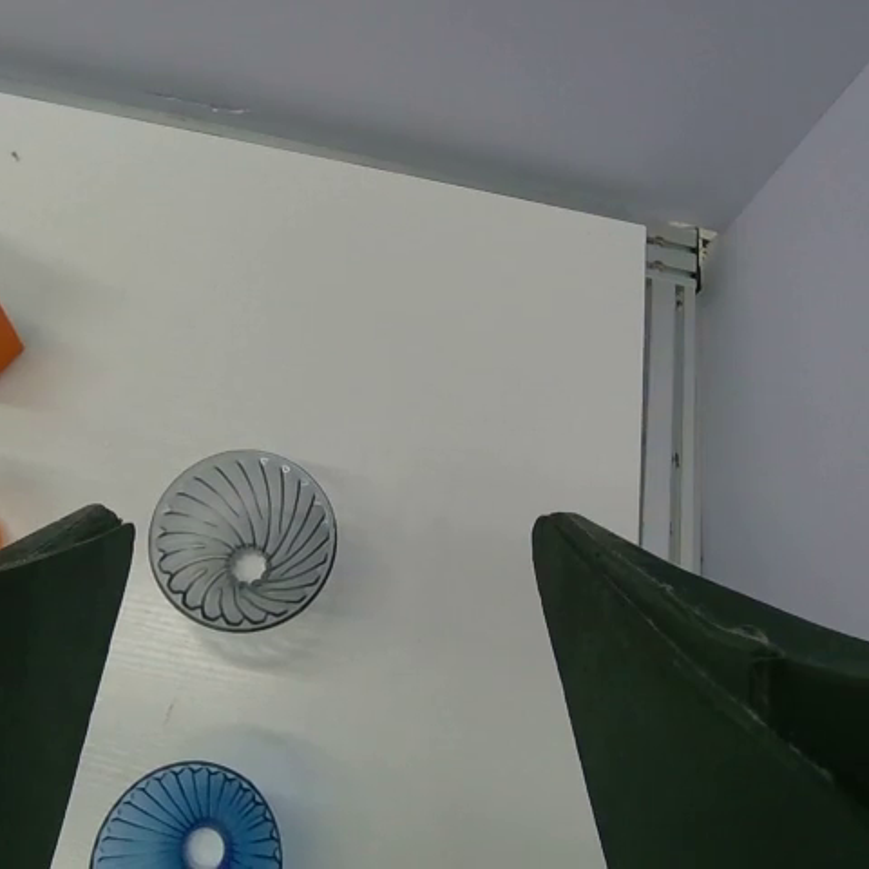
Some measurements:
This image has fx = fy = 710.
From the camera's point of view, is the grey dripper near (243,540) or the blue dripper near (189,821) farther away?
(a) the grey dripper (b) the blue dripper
(a)
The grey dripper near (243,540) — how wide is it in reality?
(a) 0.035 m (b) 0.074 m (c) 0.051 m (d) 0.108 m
(d)
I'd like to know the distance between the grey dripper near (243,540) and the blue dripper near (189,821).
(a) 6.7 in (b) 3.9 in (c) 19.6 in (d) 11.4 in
(a)
